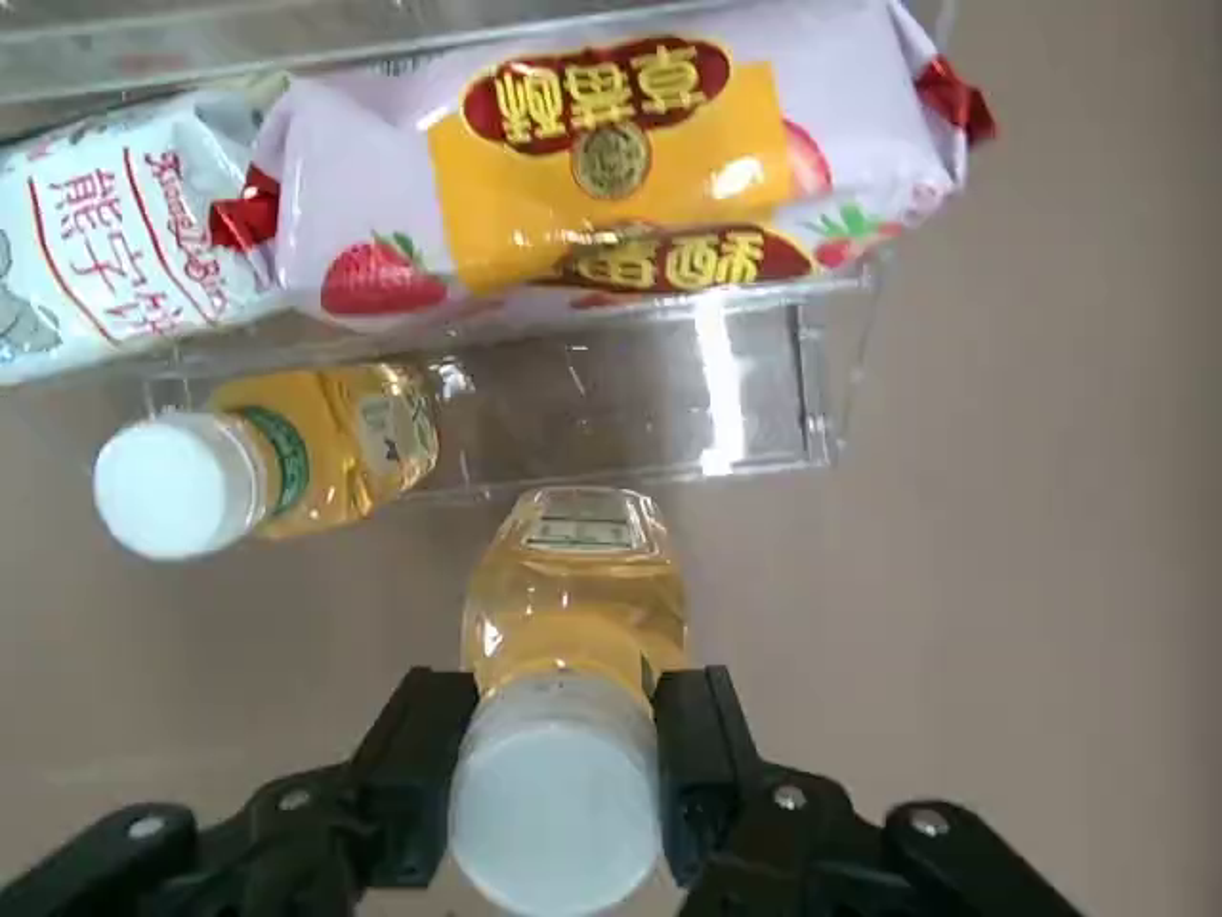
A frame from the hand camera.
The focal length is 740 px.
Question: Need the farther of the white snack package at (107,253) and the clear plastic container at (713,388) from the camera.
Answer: the clear plastic container

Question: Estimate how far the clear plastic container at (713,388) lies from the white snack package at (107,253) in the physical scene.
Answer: 24.4 centimetres

